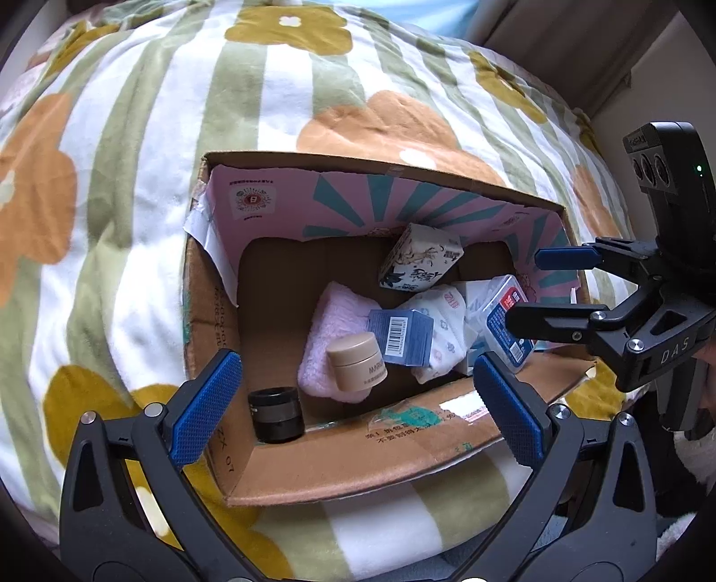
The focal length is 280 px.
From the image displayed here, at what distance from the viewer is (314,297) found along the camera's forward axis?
20.9cm

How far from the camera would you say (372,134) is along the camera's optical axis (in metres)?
0.314

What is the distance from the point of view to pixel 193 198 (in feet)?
0.358

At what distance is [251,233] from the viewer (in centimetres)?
19.1

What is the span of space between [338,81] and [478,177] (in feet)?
0.760

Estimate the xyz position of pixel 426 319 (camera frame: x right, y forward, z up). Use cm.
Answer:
(4.7, 18.8, -3.0)

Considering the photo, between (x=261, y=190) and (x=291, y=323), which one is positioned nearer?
(x=261, y=190)

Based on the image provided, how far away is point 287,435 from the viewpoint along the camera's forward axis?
157mm

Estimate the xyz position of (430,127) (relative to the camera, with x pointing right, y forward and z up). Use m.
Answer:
(0.101, 0.344, 0.212)

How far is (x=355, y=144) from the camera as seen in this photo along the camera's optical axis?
0.296 metres

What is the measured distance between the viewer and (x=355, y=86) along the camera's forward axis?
1.051 ft

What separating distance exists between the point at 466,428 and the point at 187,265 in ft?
0.583

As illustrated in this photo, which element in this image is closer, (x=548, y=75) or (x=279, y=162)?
(x=279, y=162)

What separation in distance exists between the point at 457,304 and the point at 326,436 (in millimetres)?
142

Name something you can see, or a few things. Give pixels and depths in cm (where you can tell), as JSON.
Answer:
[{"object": "black ring-shaped cap", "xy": [275, 414]}, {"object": "beige cream jar", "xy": [357, 361], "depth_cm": 15.5}, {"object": "open cardboard box", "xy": [340, 461], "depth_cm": 12.8}, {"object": "white tissue pack", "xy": [421, 258], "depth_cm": 19.7}, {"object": "pink towel", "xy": [334, 323], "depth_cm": 18.0}, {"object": "blanket", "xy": [134, 134]}]

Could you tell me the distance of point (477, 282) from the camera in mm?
224

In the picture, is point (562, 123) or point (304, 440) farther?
point (562, 123)

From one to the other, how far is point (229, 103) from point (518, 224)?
0.353 metres
